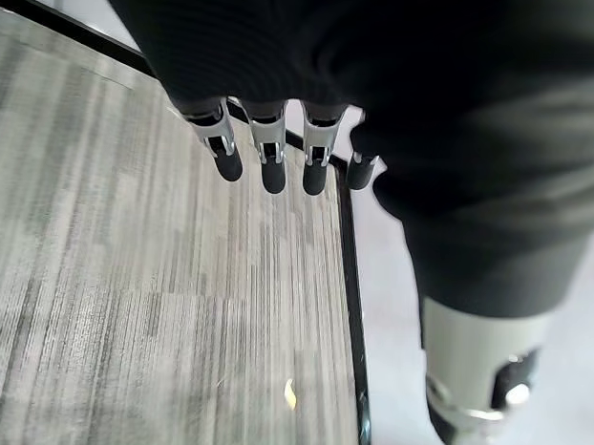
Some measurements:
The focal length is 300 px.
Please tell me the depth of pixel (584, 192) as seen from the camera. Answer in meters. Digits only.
0.058
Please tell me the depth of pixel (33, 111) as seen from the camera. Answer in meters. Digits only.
0.548
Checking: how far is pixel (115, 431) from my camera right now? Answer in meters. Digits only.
0.482
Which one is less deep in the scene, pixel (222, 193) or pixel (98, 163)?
pixel (98, 163)
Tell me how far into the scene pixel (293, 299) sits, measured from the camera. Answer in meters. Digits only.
0.810
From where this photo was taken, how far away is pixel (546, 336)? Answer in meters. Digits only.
0.561
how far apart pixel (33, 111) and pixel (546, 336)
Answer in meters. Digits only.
1.043
